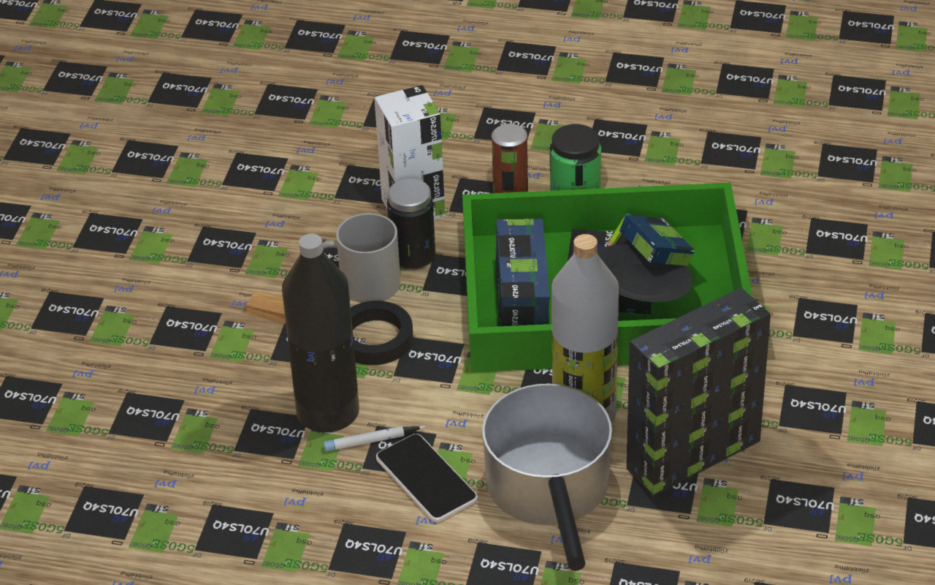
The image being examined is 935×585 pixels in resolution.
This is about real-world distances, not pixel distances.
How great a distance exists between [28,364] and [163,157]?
48.5 centimetres

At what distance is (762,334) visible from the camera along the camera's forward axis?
2887mm

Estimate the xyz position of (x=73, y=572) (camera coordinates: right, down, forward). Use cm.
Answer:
(-51.2, 36.4, 289.7)

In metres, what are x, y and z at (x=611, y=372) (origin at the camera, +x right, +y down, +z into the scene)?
(0.193, 0.107, 2.994)

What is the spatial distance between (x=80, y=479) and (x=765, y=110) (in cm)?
126.0

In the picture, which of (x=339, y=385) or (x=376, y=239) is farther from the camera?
(x=376, y=239)

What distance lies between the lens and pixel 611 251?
126.97 inches

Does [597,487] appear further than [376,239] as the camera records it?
No

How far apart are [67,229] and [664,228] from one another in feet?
2.99

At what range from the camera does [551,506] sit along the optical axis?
290.7 cm

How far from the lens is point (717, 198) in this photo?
3.32 m

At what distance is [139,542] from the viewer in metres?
2.93

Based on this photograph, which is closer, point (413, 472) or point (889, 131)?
point (413, 472)

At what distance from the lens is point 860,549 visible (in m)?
2.88

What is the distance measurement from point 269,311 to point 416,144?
1.079ft

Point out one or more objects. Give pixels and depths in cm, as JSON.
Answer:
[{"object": "jar", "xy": [575, 159], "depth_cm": 332.5}]

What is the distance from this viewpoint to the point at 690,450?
294.9cm

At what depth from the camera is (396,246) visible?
3.23m
